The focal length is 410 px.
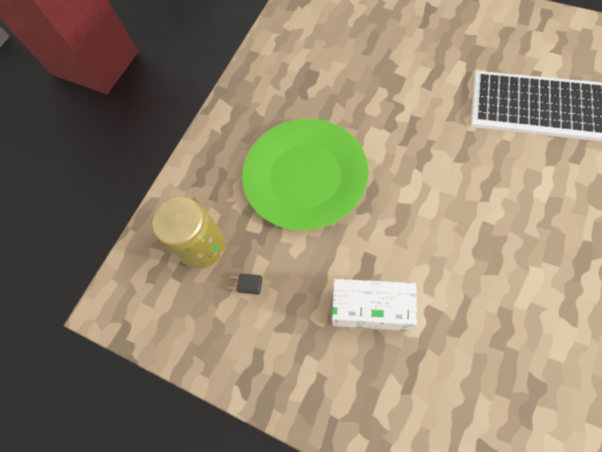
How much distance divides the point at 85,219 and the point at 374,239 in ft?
4.26

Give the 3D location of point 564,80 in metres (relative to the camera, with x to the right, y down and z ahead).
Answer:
(0.523, -0.288, 0.812)

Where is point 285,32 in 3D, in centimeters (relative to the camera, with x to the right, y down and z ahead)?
(-3.6, -44.5, 94.3)

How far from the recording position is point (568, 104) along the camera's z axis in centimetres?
78.9

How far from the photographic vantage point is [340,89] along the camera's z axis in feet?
2.85

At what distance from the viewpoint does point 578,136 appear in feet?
2.52

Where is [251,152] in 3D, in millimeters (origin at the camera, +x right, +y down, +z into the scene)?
(-98, -146, 809)

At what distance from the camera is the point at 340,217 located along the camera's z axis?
740 millimetres

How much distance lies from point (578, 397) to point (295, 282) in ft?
1.53

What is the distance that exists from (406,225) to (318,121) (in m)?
0.27

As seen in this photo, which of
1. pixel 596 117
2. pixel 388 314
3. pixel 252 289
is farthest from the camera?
pixel 596 117

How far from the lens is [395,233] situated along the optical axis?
74.0cm

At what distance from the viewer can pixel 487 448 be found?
0.60 metres

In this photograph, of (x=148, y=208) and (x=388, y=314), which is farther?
(x=148, y=208)

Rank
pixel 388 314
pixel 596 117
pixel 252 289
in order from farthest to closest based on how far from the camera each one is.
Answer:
pixel 596 117 > pixel 252 289 > pixel 388 314

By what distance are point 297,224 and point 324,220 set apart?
0.164ft

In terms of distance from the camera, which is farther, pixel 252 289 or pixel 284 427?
pixel 252 289

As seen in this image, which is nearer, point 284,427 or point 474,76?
point 284,427

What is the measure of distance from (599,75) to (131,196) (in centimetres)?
151.0

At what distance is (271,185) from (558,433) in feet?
2.00

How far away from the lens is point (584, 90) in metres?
0.80

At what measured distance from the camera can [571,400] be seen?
0.62 meters

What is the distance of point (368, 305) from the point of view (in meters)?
0.63
